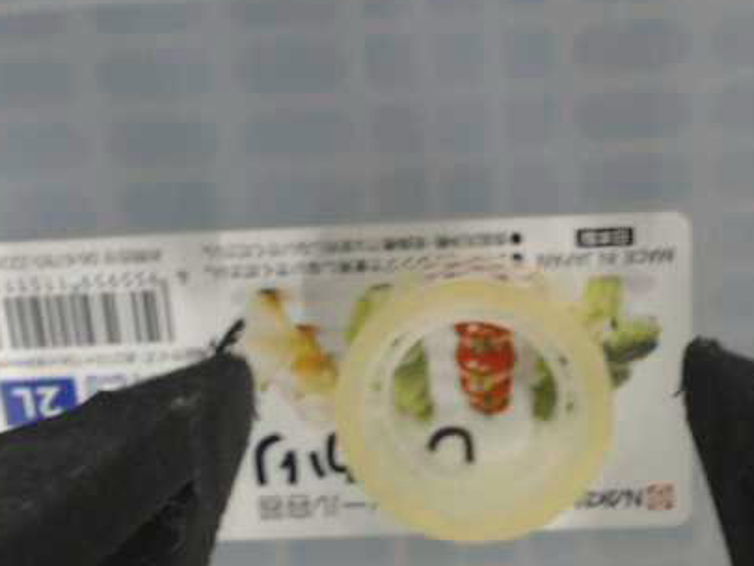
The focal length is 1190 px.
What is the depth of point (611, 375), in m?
0.190
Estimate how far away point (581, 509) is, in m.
0.196
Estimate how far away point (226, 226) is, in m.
0.185
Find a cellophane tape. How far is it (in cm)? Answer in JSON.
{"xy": [473, 404], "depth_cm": 19.0}
